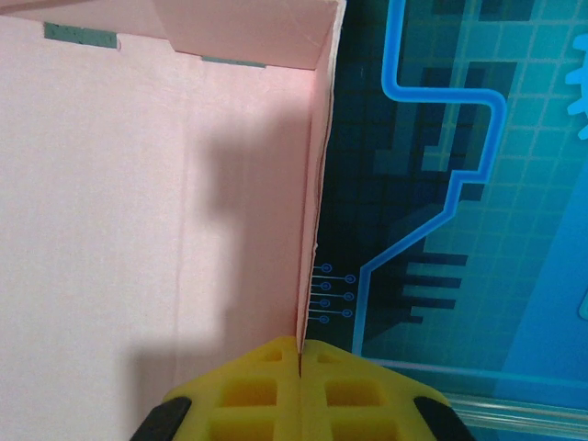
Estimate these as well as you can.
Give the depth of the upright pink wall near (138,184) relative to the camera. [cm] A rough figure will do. 11 cm
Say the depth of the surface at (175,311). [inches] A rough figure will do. 5 in
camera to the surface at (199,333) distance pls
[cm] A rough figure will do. 12 cm
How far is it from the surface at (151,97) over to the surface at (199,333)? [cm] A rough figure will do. 7 cm
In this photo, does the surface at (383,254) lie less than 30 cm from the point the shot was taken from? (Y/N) N
